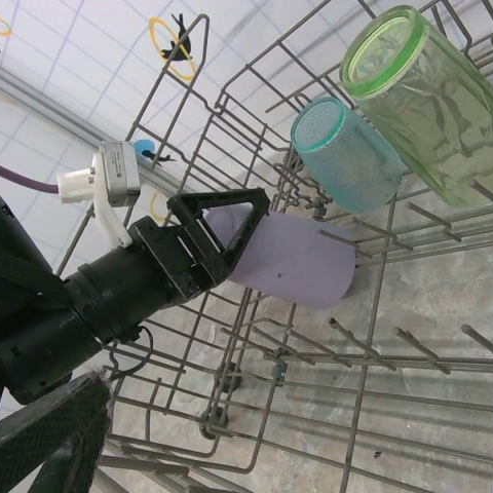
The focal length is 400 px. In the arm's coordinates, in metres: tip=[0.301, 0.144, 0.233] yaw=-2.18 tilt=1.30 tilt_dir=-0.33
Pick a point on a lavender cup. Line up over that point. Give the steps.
Lavender cup: at (295, 258)
Spot straight below the gripper: right of the image
Offset right in the image ≈ -0.125 m
Offset up in the image ≈ 0.188 m
Image right, in the arm's axes = (cos(yaw), sin(yaw)) = (cos(-2.18), sin(-2.18)) = (-0.572, -0.820)
Image up, in the arm's axes = (-sin(yaw), cos(yaw)) = (0.820, -0.572)
Move = offset right · image right + offset up · image up = -0.125 · (-0.572, -0.820) + 0.188 · (0.820, -0.572) = (0.226, -0.005) m
Target = tip + move = (0.301, 0.144) + (0.226, -0.005) = (0.527, 0.139) m
Length of the move = √(0.226² + (-0.005)²) = 0.226 m
Lined up already (within 0.02 m)? 0.226 ≥ 0.02, so no
